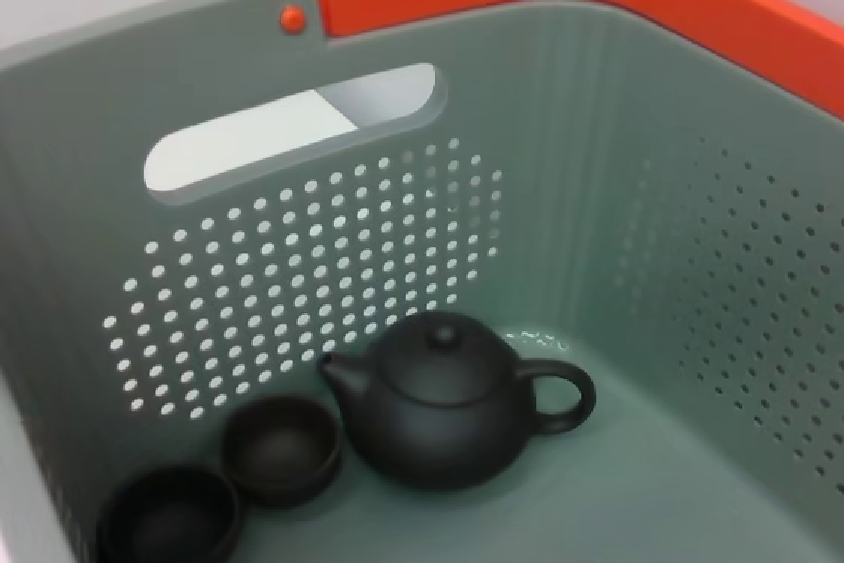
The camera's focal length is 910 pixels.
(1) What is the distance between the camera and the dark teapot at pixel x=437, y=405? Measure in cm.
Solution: Estimated at 33.2 cm.
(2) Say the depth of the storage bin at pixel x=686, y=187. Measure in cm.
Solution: It's about 33.4 cm away.
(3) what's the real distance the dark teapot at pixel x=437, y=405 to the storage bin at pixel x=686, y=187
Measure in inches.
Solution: It's about 4.8 in.
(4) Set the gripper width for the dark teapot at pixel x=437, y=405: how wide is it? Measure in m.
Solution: My estimate is 0.075 m.
